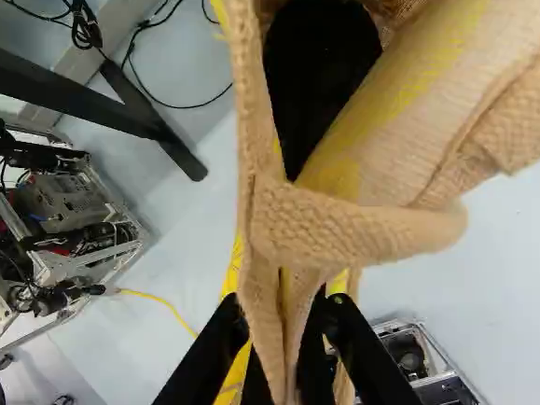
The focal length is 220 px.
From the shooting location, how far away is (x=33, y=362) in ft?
3.578

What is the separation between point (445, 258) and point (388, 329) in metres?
0.320

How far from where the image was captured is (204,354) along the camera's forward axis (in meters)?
0.098

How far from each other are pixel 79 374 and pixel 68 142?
1.032 meters

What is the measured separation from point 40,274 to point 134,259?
1.401 feet

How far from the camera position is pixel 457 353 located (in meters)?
0.752

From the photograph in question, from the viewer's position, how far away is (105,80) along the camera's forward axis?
3.032 feet

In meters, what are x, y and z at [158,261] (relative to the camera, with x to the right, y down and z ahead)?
(-0.446, 0.239, 0.930)

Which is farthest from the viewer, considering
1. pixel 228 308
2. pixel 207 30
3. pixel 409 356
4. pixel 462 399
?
pixel 207 30

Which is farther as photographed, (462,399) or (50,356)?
(50,356)

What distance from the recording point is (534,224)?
2.248 ft

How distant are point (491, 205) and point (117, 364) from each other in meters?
1.613

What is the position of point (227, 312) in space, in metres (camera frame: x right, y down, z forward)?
(-0.022, 0.058, 0.119)

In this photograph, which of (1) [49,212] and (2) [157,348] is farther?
(2) [157,348]

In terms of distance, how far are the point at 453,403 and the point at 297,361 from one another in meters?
0.686

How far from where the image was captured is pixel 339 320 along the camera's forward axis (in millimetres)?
113

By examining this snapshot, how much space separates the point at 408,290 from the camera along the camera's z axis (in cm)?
77.2

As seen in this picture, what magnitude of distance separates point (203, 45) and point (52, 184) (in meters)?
0.681

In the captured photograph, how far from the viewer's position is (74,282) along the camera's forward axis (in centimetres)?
89.8

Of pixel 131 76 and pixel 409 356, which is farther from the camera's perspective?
pixel 131 76

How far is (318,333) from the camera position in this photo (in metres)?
0.105

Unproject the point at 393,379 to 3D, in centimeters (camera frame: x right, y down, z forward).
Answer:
(4.9, 7.0, 8.3)

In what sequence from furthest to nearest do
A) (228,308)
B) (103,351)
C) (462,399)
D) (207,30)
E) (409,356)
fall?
(103,351) → (207,30) → (409,356) → (462,399) → (228,308)
